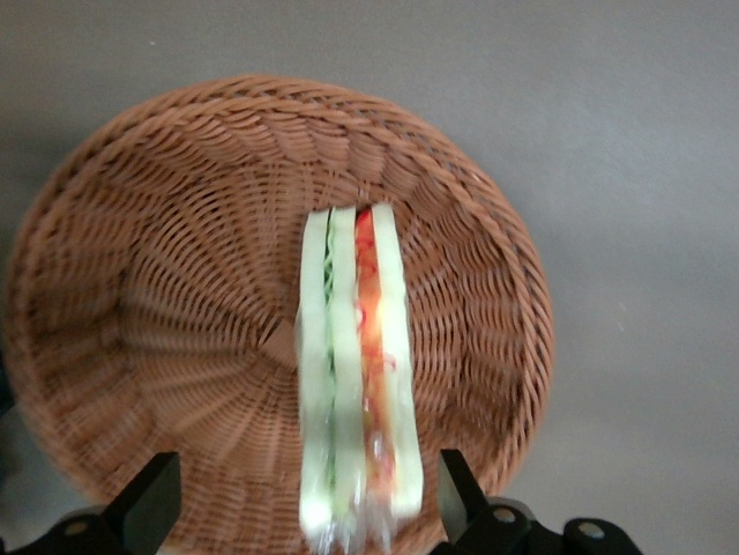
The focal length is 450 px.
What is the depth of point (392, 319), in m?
0.198
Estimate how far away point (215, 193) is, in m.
0.246
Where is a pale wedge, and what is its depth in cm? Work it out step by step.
Location: (352, 370)
Opposite edges: (298, 380), (413, 378)
Apparent span = sqrt((413 - 298)^2 + (380 - 378)^2) = 115 px
Physical span ≈ 5.1 cm
Distance from the camera = focal length * physical span / apparent span = 450 * 5.1 / 115 = 20.0 cm
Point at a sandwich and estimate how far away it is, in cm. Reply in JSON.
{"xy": [307, 461], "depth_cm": 19.2}
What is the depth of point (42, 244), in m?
0.222
